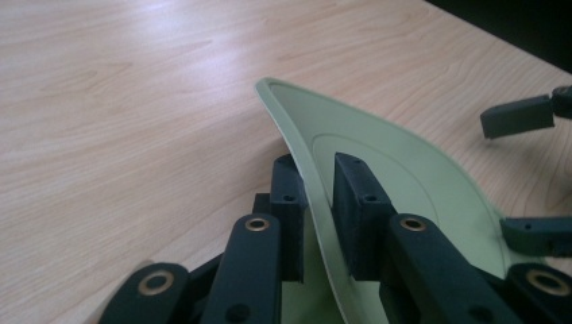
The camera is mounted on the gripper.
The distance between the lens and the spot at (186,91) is 21.5 centimetres.
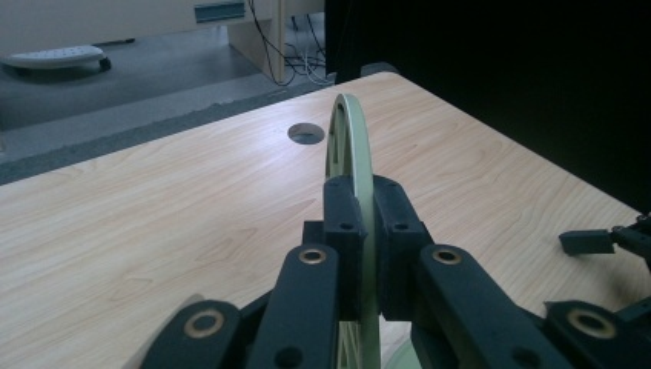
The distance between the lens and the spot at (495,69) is 92.1 centimetres.
